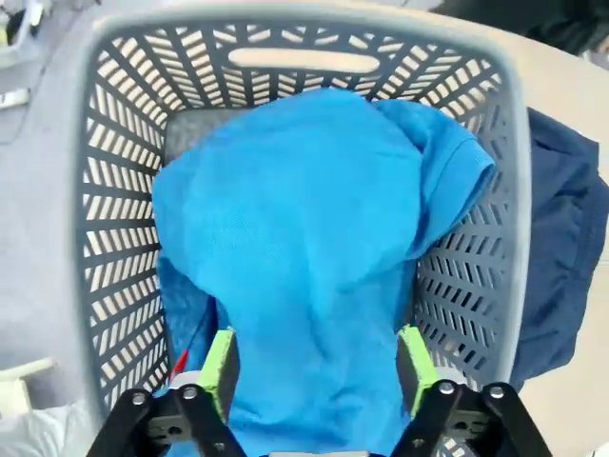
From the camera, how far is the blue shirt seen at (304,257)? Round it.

The depth is 18 centimetres.

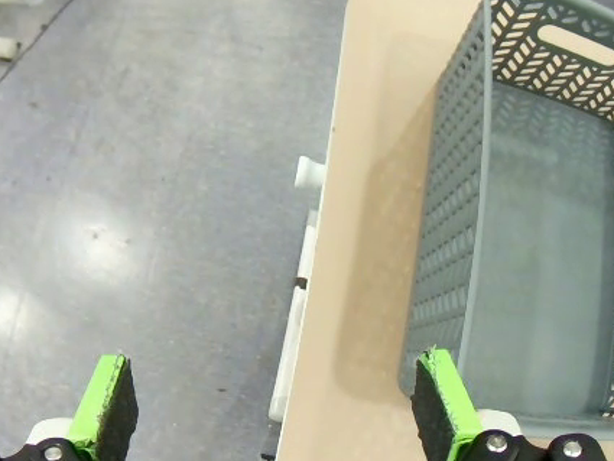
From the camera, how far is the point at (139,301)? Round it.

The depth is 116 centimetres.

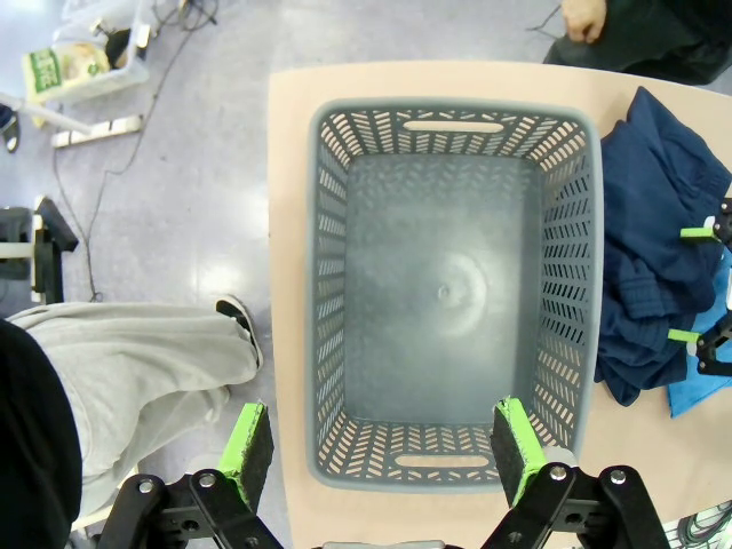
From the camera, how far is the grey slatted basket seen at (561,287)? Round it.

The depth is 35 centimetres.

